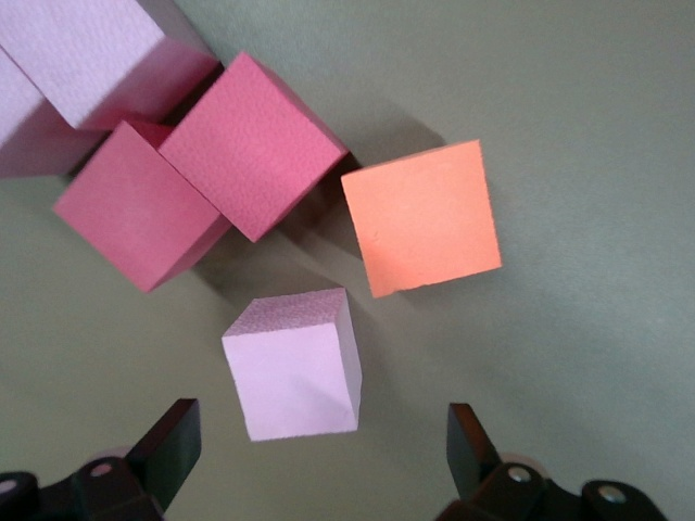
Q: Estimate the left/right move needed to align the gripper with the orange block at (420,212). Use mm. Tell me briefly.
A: 42mm to the right, approximately.
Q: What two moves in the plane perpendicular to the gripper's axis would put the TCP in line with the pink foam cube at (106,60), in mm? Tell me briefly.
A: It's 93mm to the left and 148mm up.
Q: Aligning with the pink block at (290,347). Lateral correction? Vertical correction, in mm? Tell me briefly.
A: Shift 20mm to the left and 17mm up.
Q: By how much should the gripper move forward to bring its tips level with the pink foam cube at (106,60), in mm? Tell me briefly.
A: 25mm or so.
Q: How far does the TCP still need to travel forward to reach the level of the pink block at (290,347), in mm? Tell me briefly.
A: Looks like 48mm.
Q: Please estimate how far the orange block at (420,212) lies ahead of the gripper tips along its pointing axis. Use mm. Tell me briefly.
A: 32mm along the approach axis.
